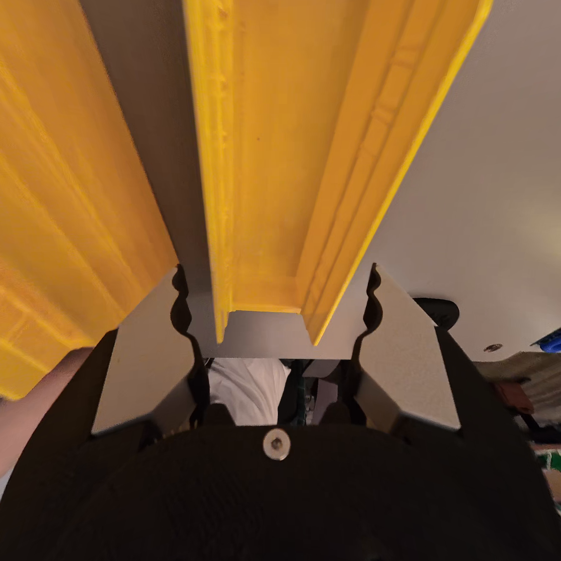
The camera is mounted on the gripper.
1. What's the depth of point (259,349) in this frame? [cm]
Close to 46 cm.
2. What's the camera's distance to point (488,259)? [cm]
32 cm, roughly.
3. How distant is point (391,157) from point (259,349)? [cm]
Estimated: 40 cm.
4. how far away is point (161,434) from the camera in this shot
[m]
Roughly 0.06 m from the viewpoint.
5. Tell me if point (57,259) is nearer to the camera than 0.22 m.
yes
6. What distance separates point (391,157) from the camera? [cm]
Depth: 13 cm.
